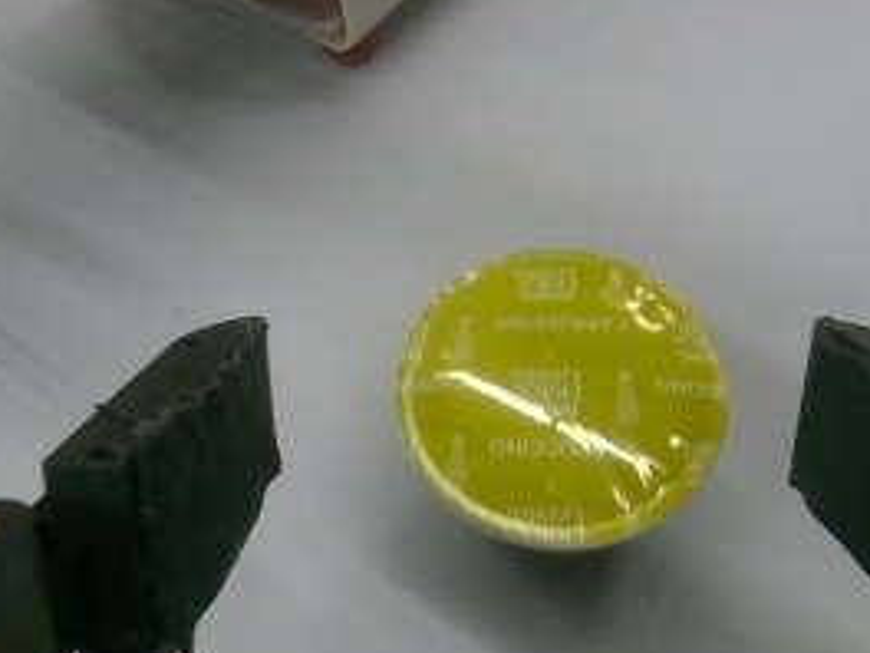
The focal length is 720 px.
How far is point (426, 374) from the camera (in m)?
0.128
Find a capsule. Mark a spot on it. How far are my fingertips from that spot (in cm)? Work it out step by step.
Where the fingertips would meet: pixel (522, 361), depth ≈ 11.2 cm
Capsule: pixel (561, 397), depth ≈ 12.4 cm
Forward = object depth − fingertip depth = 12.4 − 11.2 = 1.2 cm
Right of the fingertips ≈ 0.8 cm
Down from the fingertips ≈ 0.7 cm
Straight-line distance = √(forward² + right² + down²) = √(1.2² + 0.8² + 0.7²) = 1.6 cm
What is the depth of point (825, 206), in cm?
17.9
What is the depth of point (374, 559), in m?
0.140
